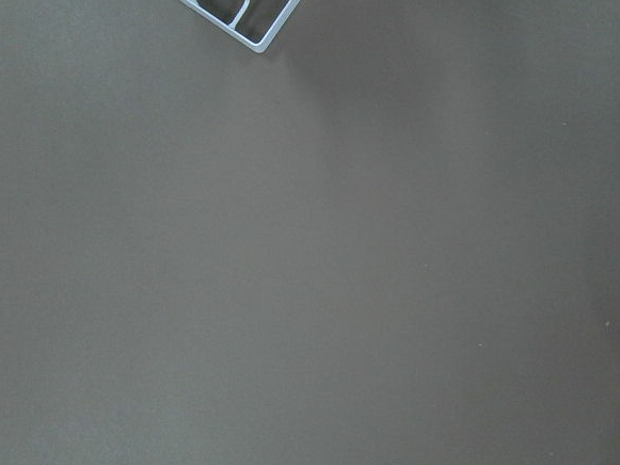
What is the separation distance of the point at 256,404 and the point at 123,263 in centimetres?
14.4

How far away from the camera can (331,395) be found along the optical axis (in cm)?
36.0

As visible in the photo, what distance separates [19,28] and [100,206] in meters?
0.155

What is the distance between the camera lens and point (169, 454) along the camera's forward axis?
36.6cm

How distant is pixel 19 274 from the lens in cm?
37.9

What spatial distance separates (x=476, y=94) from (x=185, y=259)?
0.246m

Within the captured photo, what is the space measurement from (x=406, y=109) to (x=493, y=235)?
11.1cm

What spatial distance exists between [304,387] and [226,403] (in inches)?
2.31

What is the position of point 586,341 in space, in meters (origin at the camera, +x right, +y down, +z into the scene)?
(0.195, 0.077, 0.349)

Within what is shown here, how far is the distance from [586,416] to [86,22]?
46.9 centimetres

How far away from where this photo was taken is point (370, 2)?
36.7 cm

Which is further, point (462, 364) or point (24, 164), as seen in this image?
point (24, 164)

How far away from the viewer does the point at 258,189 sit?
36.8 centimetres

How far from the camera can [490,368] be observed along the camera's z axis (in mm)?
353

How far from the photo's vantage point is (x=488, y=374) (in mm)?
353

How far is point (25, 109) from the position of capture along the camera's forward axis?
38.3 cm

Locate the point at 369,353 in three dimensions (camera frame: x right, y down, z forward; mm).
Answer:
(43, 88, 359)

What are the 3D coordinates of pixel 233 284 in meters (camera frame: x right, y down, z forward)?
(-0.057, 0.038, 0.367)

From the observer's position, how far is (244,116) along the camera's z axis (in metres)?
0.371

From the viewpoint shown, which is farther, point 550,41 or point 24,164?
point 24,164

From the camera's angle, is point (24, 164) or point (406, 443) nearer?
point (406, 443)
